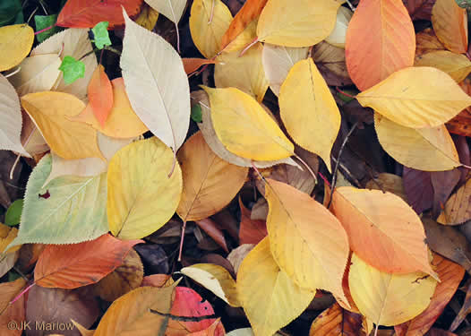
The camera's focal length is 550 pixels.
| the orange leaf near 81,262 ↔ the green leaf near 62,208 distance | 4 cm |
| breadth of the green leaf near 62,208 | 6 cm |
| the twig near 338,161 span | 6 cm |
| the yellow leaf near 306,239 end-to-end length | 10 cm |
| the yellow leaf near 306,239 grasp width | 5 cm |
